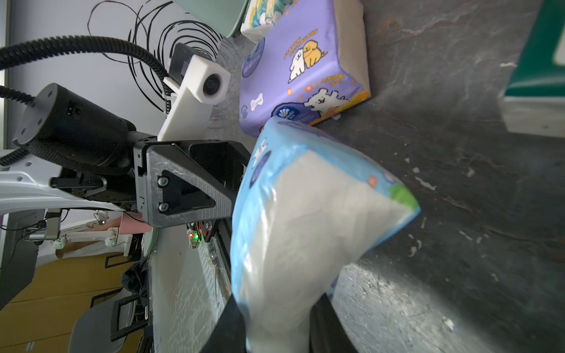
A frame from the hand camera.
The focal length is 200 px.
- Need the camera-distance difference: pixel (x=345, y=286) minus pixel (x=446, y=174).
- 39 mm
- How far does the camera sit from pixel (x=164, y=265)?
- 596 mm
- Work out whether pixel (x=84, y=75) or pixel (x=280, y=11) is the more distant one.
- pixel (x=84, y=75)
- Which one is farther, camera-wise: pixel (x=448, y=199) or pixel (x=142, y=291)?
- pixel (x=142, y=291)
